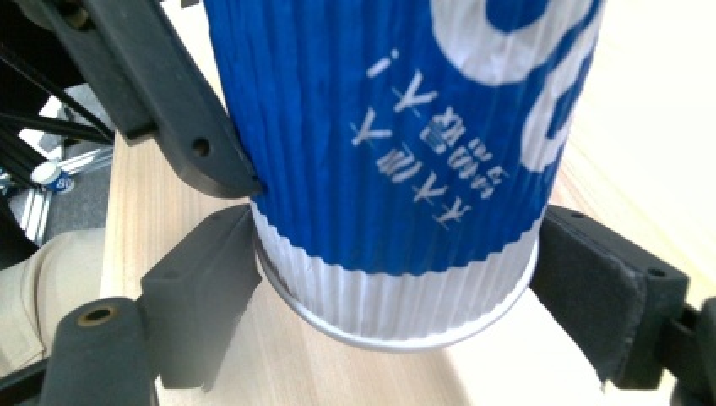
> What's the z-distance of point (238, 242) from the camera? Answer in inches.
3.2 inches
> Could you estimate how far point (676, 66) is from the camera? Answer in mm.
239 millimetres
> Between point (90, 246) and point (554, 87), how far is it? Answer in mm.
389 millimetres
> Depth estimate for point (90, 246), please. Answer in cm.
32.7 centimetres
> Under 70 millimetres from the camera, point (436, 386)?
no
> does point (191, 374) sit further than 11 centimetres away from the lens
no
